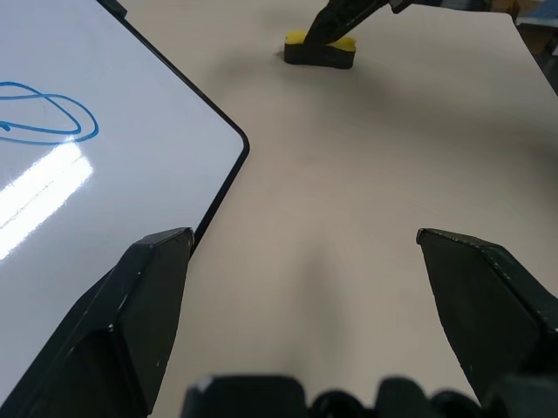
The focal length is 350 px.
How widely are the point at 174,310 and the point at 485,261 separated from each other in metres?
0.072

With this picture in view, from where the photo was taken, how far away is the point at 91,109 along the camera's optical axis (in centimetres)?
16.4

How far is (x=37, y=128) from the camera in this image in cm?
14.4

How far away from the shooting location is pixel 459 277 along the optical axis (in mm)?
80

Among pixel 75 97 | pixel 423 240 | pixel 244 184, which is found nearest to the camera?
pixel 423 240

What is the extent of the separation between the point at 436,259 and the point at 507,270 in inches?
1.00

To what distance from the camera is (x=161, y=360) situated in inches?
2.95

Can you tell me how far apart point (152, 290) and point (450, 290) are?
0.070 m

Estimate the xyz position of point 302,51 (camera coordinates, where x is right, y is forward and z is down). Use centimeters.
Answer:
(2.3, 31.8, -15.0)

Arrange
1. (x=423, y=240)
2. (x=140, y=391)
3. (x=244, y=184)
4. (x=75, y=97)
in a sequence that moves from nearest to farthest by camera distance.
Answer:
(x=140, y=391)
(x=423, y=240)
(x=75, y=97)
(x=244, y=184)

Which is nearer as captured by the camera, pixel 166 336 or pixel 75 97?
pixel 166 336

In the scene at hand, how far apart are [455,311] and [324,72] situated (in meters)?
0.291

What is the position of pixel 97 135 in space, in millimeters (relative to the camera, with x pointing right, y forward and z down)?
(-86, 161, -36)

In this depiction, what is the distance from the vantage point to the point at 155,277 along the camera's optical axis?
2.82 inches

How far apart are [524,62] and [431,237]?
1.245 ft

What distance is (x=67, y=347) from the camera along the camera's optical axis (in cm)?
5.5

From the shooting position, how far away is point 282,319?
165mm

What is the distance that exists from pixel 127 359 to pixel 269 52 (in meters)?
0.344

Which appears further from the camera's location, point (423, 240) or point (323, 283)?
point (323, 283)

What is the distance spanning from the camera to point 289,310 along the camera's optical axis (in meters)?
0.168

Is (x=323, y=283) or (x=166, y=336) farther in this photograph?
(x=323, y=283)

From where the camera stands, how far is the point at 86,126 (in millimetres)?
159

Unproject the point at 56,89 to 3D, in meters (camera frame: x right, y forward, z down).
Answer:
(-0.103, 0.156, -0.057)
